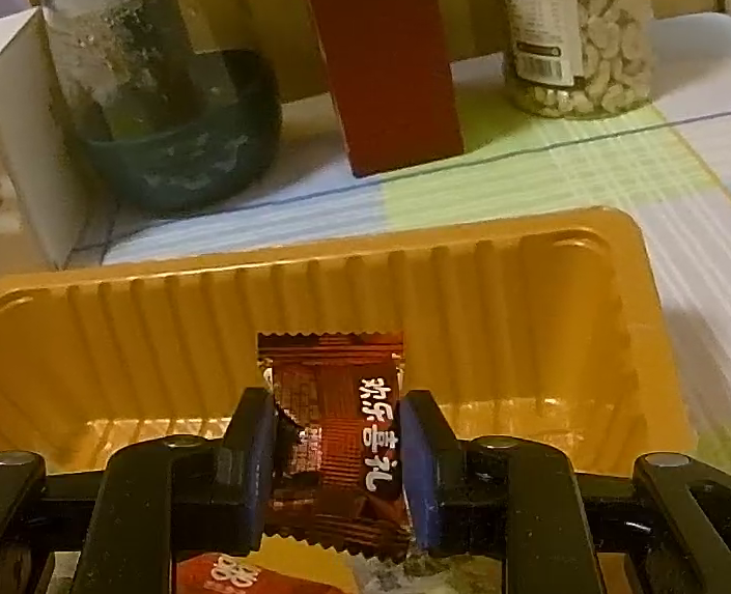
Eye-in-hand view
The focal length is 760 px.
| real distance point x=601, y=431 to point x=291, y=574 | 111 millimeters |
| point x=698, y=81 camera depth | 456 millimeters |
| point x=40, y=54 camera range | 446 millimeters |
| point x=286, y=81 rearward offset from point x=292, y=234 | 109 millimeters |
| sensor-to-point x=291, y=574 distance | 246 millimeters |
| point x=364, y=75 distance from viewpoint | 412 millimeters |
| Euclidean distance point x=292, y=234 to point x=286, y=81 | 162 millimeters |
